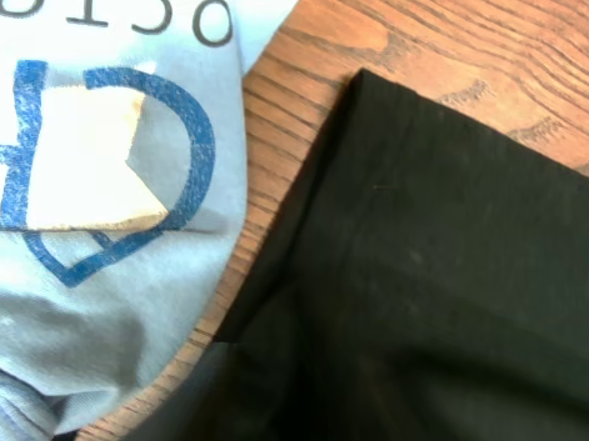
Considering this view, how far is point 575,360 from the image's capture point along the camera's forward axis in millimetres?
158

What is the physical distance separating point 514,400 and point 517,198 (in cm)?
8.1

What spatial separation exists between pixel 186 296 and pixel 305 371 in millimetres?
53

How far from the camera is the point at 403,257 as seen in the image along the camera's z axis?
15.1 centimetres

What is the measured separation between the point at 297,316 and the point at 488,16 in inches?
5.08

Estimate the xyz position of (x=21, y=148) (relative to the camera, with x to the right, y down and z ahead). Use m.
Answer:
(-0.077, -0.021, 0.115)

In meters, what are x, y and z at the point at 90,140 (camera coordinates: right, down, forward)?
(-0.060, -0.024, 0.119)

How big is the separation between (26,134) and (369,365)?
0.138m

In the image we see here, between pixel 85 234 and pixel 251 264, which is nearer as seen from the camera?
pixel 85 234

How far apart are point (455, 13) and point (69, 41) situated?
12.7 cm

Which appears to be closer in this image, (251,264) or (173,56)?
(173,56)

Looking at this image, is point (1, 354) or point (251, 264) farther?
point (251, 264)

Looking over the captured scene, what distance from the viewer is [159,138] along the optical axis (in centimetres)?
12.8

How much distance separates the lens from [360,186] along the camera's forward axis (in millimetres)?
148

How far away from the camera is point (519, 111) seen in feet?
0.486

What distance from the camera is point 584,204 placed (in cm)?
15.2

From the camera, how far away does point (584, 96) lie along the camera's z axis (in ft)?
0.487

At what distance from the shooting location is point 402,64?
144mm

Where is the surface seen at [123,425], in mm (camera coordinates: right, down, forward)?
(-66, 79, 157)

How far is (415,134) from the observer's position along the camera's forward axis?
14.7 cm

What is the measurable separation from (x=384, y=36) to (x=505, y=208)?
0.253ft
